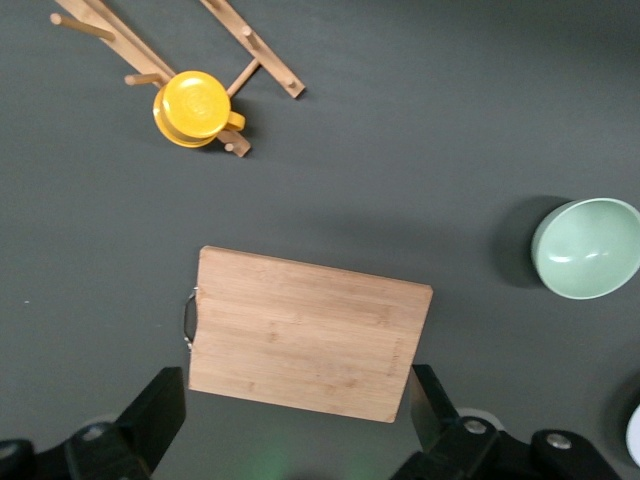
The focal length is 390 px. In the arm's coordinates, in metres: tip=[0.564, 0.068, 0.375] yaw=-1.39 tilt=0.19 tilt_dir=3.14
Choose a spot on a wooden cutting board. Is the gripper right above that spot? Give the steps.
Wooden cutting board: at (305, 335)
Where the gripper would land: (324, 214)
Gap right in the image: about -0.031 m
Gap up in the image: about -0.180 m
Image right, in the arm's axes = (cos(yaw), sin(yaw)) = (cos(-1.39), sin(-1.39)) = (0.180, -0.984)
Image up, in the arm's axes = (-sin(yaw), cos(yaw)) = (0.984, 0.180)
Move = gap right * image right + gap up * image up = -0.031 * (0.180, -0.984) + (-0.180) * (0.984, 0.180) = (-0.183, -0.002) m
Goal = tip + move = (0.564, 0.068) + (-0.183, -0.002) = (0.381, 0.066) m
Distance to move = sqrt((-0.183)^2 + (-0.002)^2) = 0.183 m
Lined up (within 0.02 m)? 0.183 >= 0.02, so no
